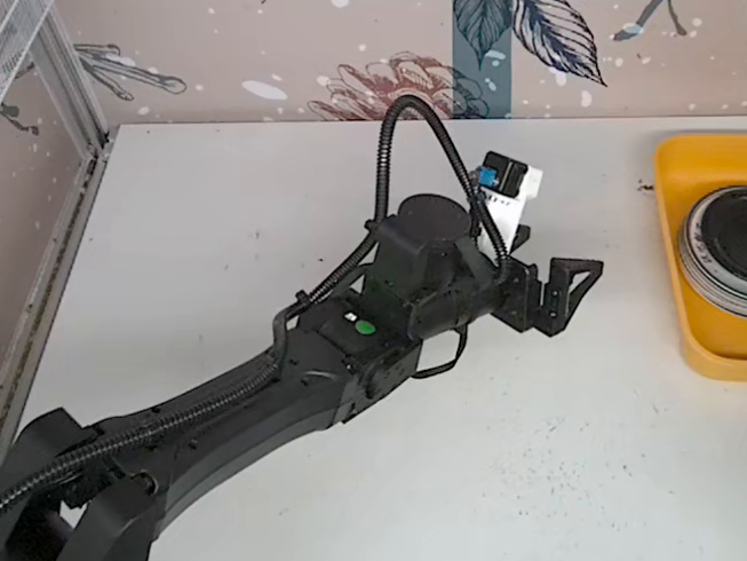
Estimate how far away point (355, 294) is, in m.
0.663
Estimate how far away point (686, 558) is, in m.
0.842
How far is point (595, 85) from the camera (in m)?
1.227
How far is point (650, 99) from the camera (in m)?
1.234
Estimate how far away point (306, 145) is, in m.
1.247
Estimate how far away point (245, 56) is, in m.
1.177
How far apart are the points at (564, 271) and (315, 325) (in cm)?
21.5
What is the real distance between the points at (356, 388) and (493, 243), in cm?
16.8
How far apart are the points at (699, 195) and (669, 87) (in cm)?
22.6
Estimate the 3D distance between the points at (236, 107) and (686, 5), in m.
0.661
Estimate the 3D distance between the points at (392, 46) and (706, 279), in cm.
52.8
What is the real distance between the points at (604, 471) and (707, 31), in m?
0.618
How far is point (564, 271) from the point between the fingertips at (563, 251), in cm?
10.2
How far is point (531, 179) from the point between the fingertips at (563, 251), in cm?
11.5
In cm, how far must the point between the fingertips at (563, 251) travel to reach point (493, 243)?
14.1
